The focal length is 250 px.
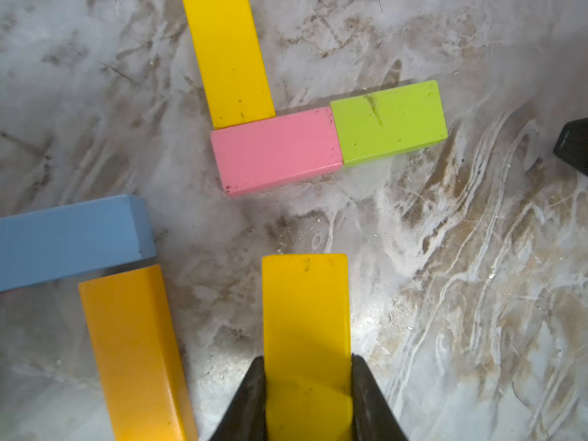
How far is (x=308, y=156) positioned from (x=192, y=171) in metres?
0.060

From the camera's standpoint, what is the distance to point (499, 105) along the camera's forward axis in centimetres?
14.6

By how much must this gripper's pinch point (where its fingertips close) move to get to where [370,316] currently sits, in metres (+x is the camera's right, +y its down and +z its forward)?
(0.038, -0.002, 0.045)

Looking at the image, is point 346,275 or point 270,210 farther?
point 270,210

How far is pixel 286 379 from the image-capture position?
0.080m

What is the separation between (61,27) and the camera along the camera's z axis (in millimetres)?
128

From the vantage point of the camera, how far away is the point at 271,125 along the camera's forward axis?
120mm

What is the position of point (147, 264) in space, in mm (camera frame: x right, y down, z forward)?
(-73, 21, 128)

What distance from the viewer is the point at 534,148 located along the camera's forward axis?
0.486 feet

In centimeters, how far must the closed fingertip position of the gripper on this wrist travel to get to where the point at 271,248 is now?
5.9

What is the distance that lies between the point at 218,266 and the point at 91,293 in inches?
2.09

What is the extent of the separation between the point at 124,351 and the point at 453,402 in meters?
0.184

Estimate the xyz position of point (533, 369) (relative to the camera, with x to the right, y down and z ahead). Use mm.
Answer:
(157, 91, 148)

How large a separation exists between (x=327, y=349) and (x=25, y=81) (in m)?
0.175

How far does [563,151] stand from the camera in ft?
0.377

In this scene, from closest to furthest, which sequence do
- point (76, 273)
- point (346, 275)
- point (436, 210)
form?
point (346, 275) < point (76, 273) < point (436, 210)

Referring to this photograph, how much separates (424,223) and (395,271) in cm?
3.1

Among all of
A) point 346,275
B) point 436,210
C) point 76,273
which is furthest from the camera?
point 436,210

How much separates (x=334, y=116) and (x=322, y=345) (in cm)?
9.7

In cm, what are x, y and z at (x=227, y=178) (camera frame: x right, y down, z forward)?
(-3.0, -1.8, 11.8)

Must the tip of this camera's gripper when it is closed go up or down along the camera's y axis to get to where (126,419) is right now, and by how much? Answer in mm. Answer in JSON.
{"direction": "down", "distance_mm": 30}

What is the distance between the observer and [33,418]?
0.124 meters

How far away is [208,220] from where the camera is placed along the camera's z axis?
0.131 meters

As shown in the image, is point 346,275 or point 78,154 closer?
point 346,275

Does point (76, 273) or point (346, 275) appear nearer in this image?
point (346, 275)

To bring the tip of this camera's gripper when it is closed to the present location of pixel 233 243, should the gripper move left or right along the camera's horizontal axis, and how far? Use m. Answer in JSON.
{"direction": "left", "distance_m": 0.038}

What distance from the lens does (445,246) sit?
142 millimetres
